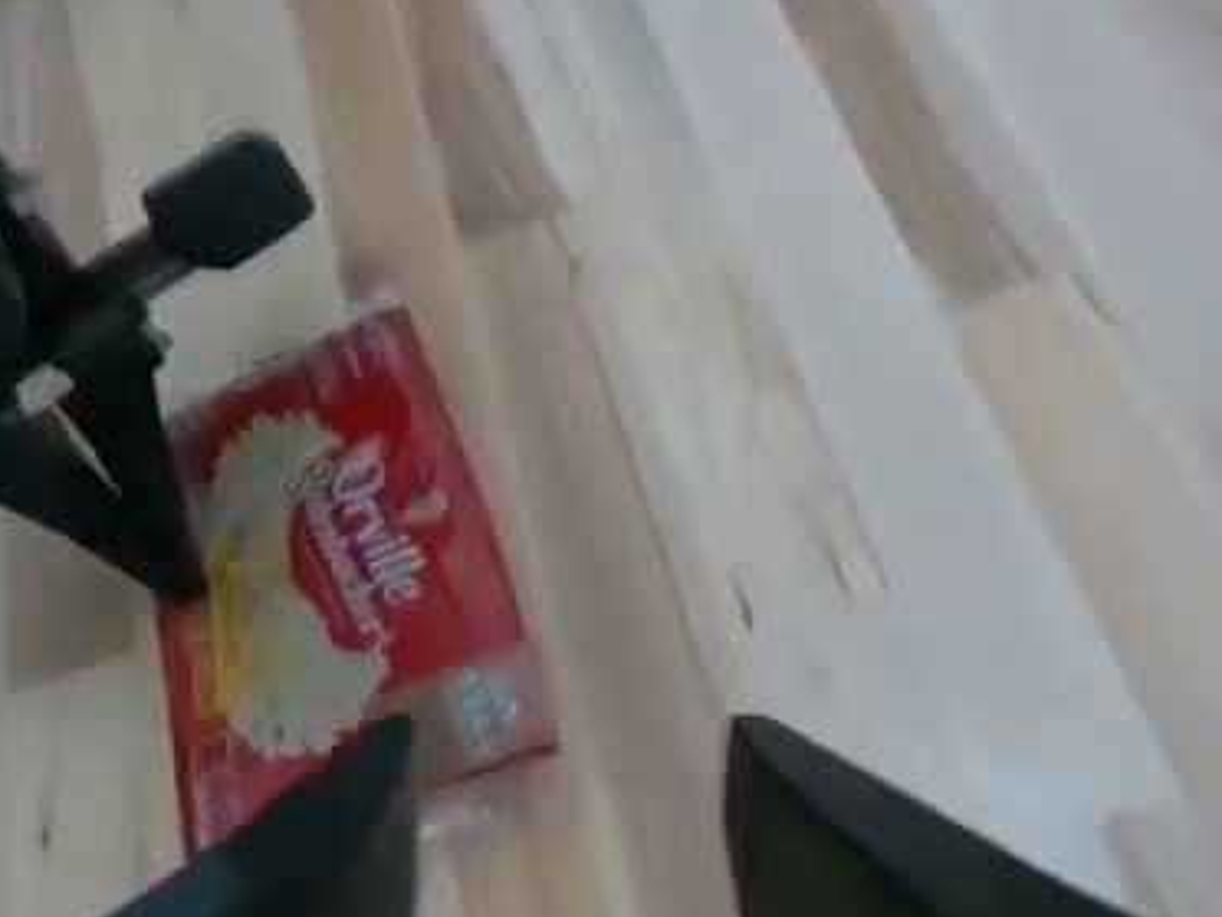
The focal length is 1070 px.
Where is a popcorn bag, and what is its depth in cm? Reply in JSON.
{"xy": [349, 629], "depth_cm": 30.0}
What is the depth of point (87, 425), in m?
0.301
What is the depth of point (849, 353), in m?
0.294
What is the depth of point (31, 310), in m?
0.278
